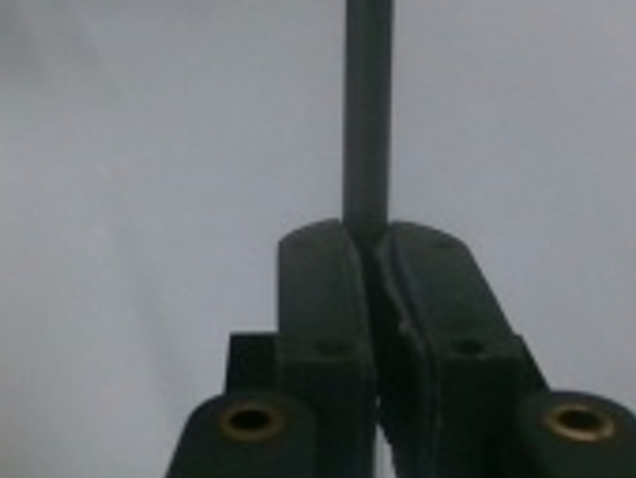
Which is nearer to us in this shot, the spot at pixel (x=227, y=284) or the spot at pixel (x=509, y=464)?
spot at pixel (x=509, y=464)

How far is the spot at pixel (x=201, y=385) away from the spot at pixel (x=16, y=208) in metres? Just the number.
0.102

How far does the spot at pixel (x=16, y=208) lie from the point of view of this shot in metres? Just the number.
0.277

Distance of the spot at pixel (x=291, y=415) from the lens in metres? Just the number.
0.071

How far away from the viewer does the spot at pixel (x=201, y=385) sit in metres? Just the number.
0.226

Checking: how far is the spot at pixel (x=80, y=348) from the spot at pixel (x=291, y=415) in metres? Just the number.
0.180

